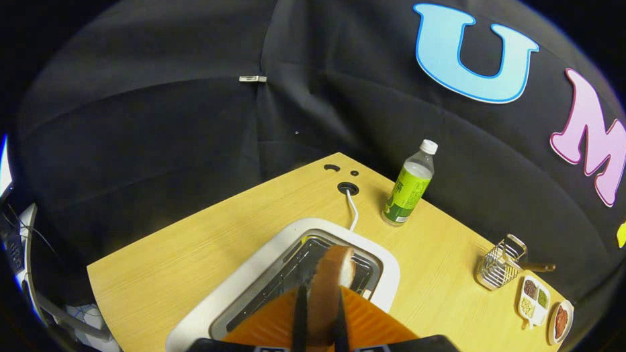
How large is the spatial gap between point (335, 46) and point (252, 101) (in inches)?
13.80

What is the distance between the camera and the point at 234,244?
0.354m

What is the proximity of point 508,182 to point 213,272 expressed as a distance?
0.690 metres

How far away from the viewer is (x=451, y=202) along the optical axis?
0.534 metres

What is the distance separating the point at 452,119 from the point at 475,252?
383 mm

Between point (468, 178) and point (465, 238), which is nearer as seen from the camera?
point (465, 238)

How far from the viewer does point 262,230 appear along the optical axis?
392 millimetres

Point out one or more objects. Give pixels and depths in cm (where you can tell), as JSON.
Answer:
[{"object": "wooden table", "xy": [168, 274], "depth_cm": 27.5}, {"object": "green-labelled water bottle", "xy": [409, 185]}, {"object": "small plate", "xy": [560, 322]}, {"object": "small wire rack", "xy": [499, 264]}, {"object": "white divided dish", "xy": [534, 299]}, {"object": "white toaster", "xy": [262, 267], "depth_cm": 15.8}]

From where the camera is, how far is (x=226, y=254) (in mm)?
334

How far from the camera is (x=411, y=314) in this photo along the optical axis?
26.1 cm

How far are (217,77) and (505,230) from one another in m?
1.003

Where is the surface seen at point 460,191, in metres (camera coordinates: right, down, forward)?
(0.403, 0.037, 0.507)

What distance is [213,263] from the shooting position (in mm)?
312

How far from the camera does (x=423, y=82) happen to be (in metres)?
0.471

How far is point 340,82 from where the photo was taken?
633 millimetres

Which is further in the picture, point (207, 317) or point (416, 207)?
point (416, 207)

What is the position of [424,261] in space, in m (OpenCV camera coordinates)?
(0.223, 0.189, 0.364)

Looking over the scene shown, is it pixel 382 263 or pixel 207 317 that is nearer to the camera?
pixel 207 317
